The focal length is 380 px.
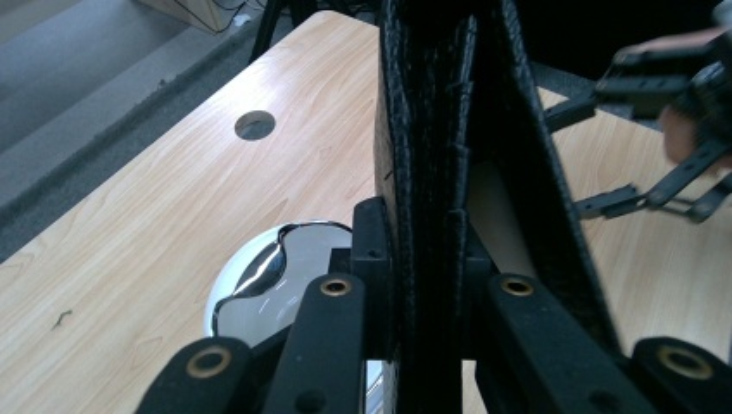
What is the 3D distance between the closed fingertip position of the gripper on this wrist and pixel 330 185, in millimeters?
297

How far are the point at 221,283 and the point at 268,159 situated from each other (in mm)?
218

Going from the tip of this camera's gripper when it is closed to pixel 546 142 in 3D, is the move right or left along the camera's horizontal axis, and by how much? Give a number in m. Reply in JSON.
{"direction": "right", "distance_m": 0.031}

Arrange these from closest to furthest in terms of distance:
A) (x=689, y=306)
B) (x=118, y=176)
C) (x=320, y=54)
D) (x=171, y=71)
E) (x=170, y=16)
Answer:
(x=689, y=306) < (x=118, y=176) < (x=320, y=54) < (x=171, y=71) < (x=170, y=16)

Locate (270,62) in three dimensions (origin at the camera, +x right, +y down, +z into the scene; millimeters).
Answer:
(-132, -198, 513)

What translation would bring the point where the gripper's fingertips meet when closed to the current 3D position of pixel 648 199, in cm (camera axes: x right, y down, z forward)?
(16.4, -1.2, 11.6)

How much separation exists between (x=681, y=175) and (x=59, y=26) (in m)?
2.035

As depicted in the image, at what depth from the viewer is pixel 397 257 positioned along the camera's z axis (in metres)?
0.080

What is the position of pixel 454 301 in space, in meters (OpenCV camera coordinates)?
(0.018, 0.019, 0.075)

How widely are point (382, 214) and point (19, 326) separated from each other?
0.396 meters

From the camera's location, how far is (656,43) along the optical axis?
0.825ft

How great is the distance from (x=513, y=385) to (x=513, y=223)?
4.8 cm

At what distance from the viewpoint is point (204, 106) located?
471 mm

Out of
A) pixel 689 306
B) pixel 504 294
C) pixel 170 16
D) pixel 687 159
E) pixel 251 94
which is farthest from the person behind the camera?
pixel 170 16

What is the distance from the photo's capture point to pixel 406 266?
3.02 inches

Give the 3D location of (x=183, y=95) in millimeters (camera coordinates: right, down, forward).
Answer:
(-635, -389, 1298)

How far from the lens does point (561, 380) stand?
0.171 feet

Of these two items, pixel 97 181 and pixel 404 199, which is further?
pixel 97 181

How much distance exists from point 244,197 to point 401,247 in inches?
13.76

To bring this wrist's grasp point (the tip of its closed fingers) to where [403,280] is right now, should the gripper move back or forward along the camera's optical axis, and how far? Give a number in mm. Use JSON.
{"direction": "back", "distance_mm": 36}

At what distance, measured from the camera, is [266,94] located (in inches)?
18.92

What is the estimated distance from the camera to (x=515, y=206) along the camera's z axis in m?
0.098

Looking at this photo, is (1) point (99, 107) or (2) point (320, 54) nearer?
(2) point (320, 54)

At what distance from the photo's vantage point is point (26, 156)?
1.157m

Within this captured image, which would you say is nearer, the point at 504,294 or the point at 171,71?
the point at 504,294

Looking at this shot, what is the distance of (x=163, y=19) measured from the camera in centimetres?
152.2

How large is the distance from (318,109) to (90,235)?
0.281 meters
